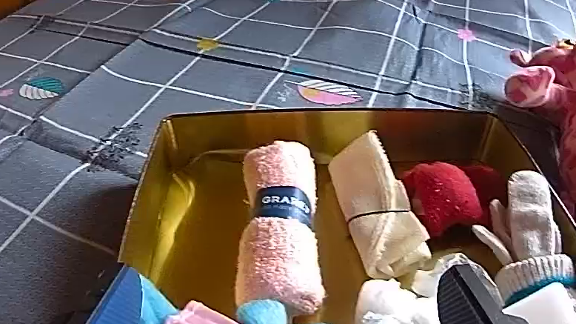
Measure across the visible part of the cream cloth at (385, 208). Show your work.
Real size: about 4.6 cm
Endpoints: (348, 228), (407, 197)
Apparent size = sqrt((407 - 348)^2 + (228 - 197)^2) = 67 px
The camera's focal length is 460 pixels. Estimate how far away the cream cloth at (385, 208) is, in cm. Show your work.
Depth = focal length * real size / apparent size = 460 * 4.6 / 67 = 31.6 cm
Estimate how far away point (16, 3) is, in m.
0.792
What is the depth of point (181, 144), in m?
0.357
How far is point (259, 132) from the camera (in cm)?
36.1
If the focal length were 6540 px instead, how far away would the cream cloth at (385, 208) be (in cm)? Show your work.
Depth = focal length * real size / apparent size = 6540 * 4.6 / 67 = 449.0 cm
